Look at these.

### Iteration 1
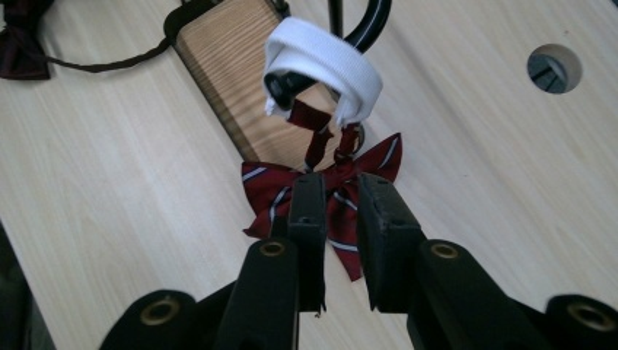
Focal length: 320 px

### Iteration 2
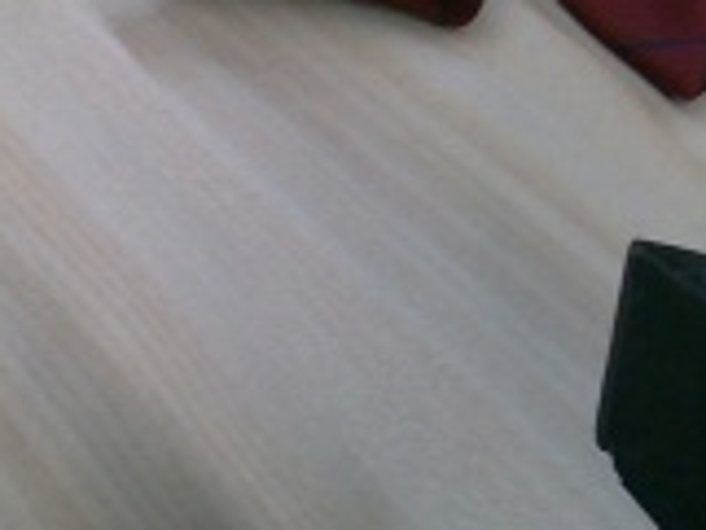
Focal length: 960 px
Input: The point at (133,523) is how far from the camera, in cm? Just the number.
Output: 13.7
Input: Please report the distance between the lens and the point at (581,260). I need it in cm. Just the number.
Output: 16.8
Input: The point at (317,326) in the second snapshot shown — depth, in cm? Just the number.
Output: 15.4
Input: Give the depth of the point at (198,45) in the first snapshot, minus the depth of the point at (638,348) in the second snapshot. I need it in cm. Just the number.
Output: 20.6
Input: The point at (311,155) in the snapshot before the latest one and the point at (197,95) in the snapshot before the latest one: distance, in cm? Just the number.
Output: 14.5
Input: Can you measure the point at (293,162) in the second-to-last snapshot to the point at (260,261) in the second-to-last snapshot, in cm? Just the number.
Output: 22.1
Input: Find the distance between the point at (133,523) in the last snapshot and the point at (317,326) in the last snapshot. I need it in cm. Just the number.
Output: 4.2
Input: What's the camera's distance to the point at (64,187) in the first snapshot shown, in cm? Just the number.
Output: 29.8
